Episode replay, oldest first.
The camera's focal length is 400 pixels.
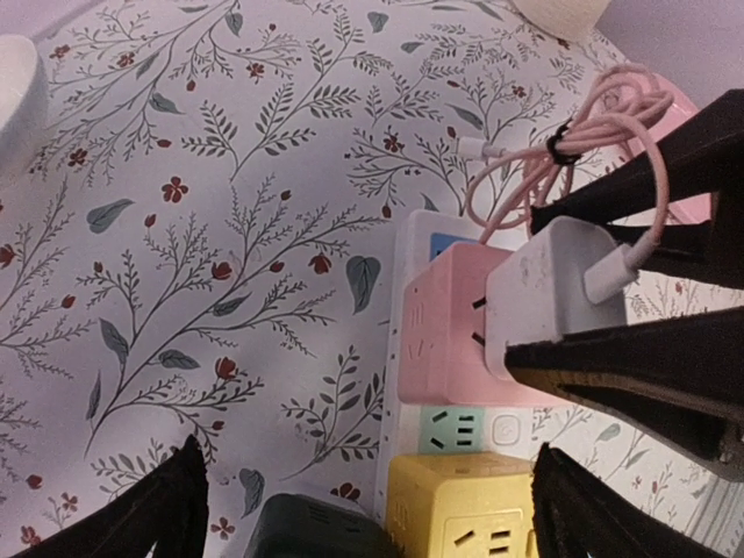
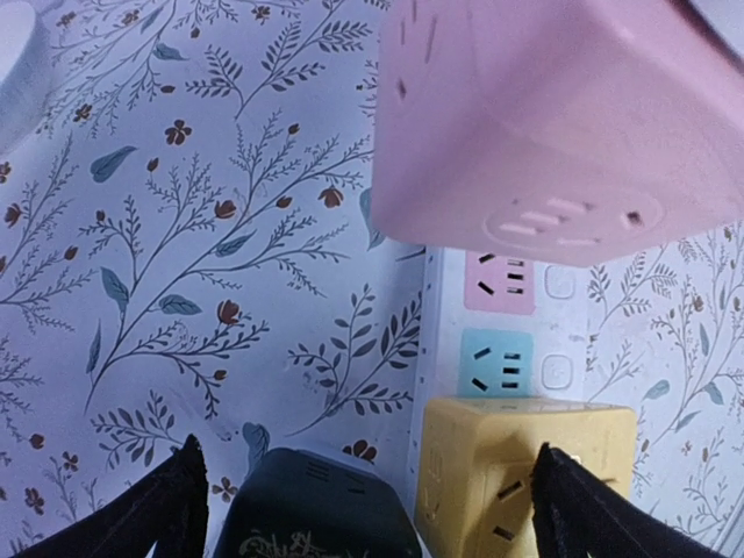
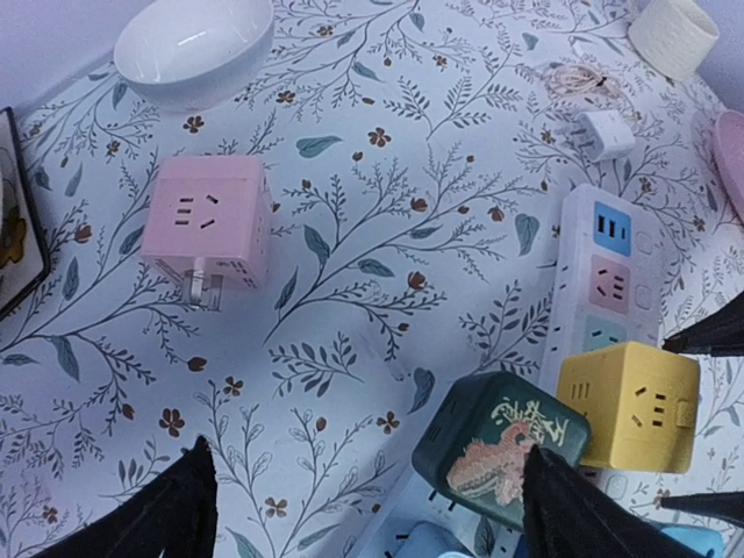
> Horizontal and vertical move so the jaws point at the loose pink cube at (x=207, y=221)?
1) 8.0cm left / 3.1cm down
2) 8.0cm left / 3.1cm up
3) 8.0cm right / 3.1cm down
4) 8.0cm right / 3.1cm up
2) 8.0cm left / 3.1cm up
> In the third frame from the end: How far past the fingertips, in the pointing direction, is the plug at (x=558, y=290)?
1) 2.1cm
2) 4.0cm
1) 2.1cm
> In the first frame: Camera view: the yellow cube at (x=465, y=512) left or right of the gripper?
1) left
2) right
2) right
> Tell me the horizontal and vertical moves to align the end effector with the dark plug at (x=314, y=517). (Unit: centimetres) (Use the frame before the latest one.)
1.5cm left / 1.1cm down
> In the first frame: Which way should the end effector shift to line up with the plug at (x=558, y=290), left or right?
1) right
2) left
1) right
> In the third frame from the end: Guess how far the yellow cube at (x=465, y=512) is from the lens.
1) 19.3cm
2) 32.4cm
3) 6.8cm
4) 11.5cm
4) 11.5cm
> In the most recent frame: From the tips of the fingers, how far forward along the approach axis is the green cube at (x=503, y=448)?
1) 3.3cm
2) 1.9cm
1) 3.3cm
